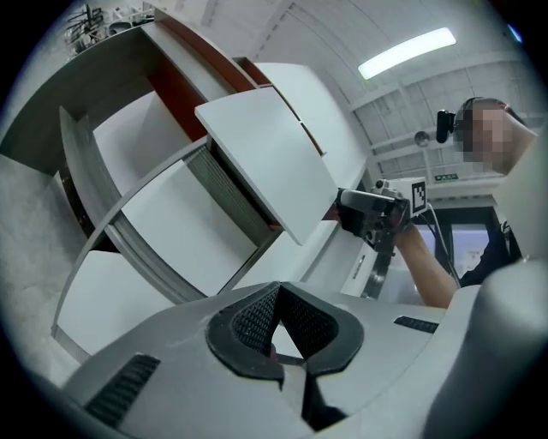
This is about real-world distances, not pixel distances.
range the spot at column 210, row 241 to the spot at column 336, row 159 - 1.225 meters.
additional distance the spot at column 336, row 286 beyond the spot at column 308, row 121 - 0.527 meters.
camera-nearest of the spot at column 336, row 159 and the spot at column 217, row 279 - The spot at column 217, row 279.
the spot at column 318, row 111 camera depth - 1.005 meters.
the spot at column 210, row 241 vs the spot at column 174, row 132 nearer - The spot at column 210, row 241.
dist the spot at column 308, row 121 to the spot at column 174, row 132 - 0.964 meters.
